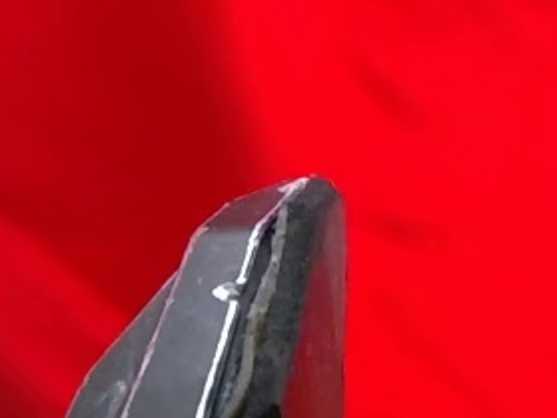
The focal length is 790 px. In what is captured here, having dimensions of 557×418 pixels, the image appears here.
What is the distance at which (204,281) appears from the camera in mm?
72

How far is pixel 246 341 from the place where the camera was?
65 mm

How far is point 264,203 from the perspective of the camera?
8.2cm

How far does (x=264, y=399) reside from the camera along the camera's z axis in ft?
0.200

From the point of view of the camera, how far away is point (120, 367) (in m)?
0.068

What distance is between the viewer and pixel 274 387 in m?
0.062

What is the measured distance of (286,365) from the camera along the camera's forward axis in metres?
0.065

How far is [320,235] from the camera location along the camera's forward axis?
0.253ft
